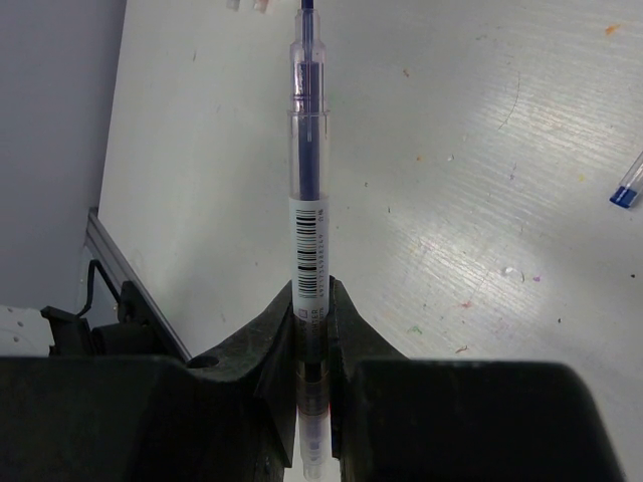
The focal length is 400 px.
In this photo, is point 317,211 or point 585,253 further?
point 585,253

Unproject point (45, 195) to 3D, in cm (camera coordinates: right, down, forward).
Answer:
(-45.0, -7.0, 62.1)

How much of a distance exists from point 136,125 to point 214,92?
0.664 ft

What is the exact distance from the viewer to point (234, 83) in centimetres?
37.6

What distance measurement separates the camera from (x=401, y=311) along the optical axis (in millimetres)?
260

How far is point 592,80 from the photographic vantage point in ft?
0.599

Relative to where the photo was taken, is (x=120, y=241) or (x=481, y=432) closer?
(x=481, y=432)

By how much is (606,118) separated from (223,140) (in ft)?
1.046

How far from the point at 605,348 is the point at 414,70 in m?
0.185

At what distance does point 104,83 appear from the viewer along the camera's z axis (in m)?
0.595

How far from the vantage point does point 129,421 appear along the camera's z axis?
31mm

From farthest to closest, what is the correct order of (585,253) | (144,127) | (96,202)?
(96,202) > (144,127) > (585,253)

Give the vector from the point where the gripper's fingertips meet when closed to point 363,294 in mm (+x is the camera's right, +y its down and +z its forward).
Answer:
(29, 21, 132)

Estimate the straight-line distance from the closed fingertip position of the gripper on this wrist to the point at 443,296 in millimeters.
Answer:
118

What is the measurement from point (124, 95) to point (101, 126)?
0.299 ft

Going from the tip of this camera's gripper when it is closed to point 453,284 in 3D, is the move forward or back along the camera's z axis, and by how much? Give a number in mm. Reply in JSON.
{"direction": "forward", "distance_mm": 85}

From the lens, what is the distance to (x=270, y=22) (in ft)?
1.103

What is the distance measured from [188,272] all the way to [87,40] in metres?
0.382

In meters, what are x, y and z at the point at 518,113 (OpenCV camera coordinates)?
(0.099, -0.066, 0.205)

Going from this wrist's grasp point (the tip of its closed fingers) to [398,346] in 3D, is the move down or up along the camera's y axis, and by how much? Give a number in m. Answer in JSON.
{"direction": "down", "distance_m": 0.053}

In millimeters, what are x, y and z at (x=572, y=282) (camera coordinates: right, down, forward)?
(119, 21, 192)

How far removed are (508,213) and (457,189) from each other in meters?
0.032

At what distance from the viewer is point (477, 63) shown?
219 millimetres

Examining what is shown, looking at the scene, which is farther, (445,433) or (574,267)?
(574,267)

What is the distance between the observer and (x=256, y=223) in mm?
362

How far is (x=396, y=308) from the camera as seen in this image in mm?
263

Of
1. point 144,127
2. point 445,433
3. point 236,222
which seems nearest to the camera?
point 445,433
